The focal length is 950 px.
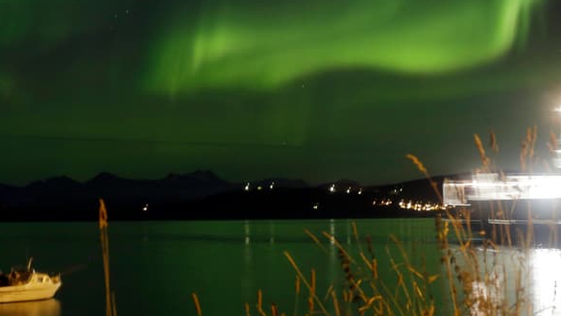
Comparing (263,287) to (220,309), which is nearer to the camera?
(220,309)

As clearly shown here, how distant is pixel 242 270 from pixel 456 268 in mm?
75407

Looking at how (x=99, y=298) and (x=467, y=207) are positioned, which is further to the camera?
(x=99, y=298)

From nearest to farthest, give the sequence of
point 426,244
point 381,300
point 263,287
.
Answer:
point 381,300 < point 426,244 < point 263,287

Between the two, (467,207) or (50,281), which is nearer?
(467,207)

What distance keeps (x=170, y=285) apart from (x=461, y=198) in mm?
61388

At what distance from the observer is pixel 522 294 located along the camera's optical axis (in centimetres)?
504

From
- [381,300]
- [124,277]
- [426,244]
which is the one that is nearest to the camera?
[381,300]

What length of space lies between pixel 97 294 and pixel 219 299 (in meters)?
9.40

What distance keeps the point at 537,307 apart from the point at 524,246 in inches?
1704

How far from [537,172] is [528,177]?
0.19 metres

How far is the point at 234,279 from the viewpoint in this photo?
229 feet

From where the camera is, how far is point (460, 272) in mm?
4447

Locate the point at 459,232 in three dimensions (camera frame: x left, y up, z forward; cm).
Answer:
(-79, -33, 425)

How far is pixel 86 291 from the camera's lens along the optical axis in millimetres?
61307

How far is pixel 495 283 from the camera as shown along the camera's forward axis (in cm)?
444

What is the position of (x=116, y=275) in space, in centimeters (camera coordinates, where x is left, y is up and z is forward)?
(1346, -965, 7733)

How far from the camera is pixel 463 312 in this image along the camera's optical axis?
491cm

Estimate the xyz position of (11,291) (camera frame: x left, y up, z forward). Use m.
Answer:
(14.99, -7.45, 51.94)

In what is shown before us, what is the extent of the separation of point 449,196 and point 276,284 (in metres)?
58.3

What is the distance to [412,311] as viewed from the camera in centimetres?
500

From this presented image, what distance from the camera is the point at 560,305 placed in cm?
4741

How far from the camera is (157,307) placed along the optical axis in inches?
1995
